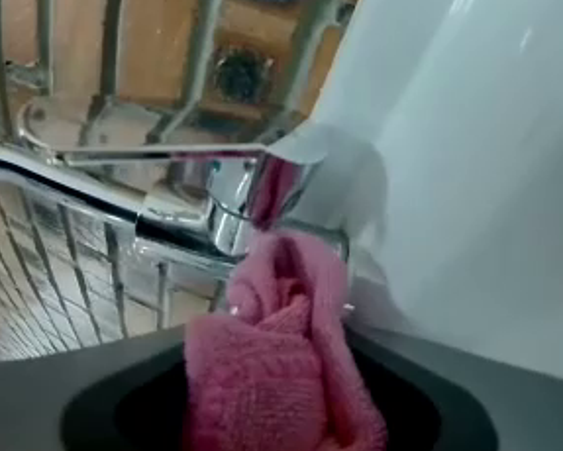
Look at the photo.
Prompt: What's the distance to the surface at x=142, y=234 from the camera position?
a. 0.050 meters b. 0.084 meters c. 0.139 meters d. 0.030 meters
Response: c

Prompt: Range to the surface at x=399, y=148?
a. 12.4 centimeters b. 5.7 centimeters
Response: a

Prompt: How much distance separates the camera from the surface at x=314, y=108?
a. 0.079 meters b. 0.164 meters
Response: b

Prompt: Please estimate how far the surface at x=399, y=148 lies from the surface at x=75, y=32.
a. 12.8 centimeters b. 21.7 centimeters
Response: b

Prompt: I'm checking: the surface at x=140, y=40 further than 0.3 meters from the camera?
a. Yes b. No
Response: b

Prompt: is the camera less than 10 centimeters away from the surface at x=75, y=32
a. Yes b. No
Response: b

